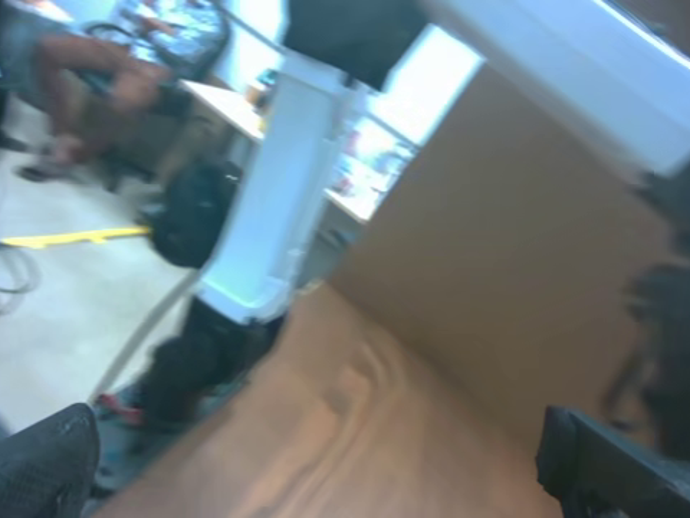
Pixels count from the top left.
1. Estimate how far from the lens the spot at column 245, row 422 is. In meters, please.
0.51 metres
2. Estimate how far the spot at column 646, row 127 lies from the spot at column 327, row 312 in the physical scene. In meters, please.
0.65 metres
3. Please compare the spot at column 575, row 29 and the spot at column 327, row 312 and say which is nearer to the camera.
The spot at column 575, row 29
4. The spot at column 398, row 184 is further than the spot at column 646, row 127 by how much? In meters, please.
0.63 metres
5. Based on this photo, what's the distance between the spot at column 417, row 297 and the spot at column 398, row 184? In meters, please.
0.22 metres
